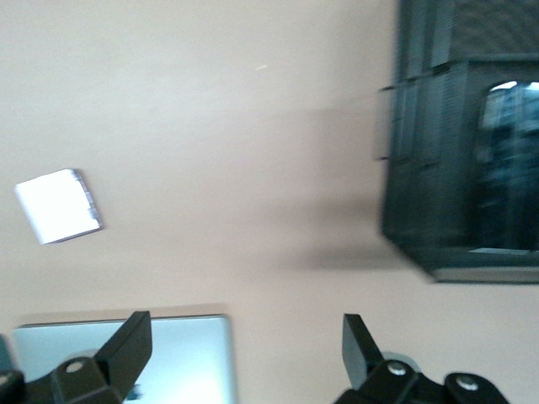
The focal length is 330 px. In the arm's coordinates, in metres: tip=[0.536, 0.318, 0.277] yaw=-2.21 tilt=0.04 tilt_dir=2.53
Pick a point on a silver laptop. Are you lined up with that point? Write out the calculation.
Silver laptop: at (189, 368)
Where the gripper would land: (261, 214)
Offset right in the picture ≈ -0.111 m
Offset up in the picture ≈ -0.232 m
Picture right, in the arm's axes = (cos(yaw), sin(yaw)) = (cos(-2.21), sin(-2.21)) = (-0.597, -0.803)
Picture up, in the arm's axes = (-sin(yaw), cos(yaw)) = (0.803, -0.597)
Move = offset right * picture right + offset up * picture up = -0.111 * (-0.597, -0.803) + (-0.232) * (0.803, -0.597) = (-0.120, 0.228) m
New position = tip + move = (0.536, 0.318) + (-0.120, 0.228) = (0.416, 0.546) m
Distance to move = sqrt((-0.120)^2 + 0.228^2) = 0.258 m
Lined up (within 0.02 m)? 0.258 >= 0.02, so no
